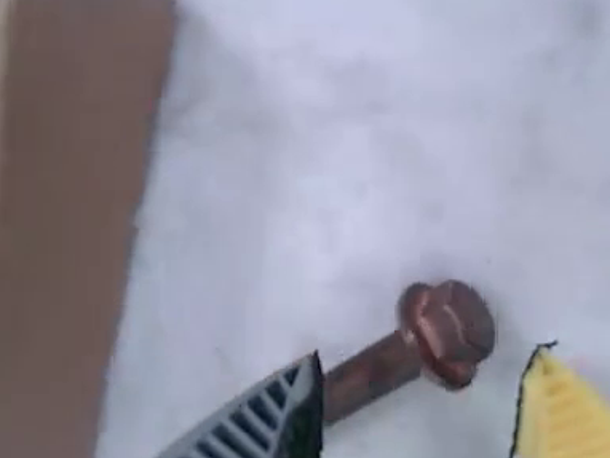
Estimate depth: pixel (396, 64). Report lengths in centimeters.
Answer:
Maybe 14.4 centimeters.
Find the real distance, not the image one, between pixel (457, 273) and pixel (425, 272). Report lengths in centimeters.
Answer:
~0.7 centimeters
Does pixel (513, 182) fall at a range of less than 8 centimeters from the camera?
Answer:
No.
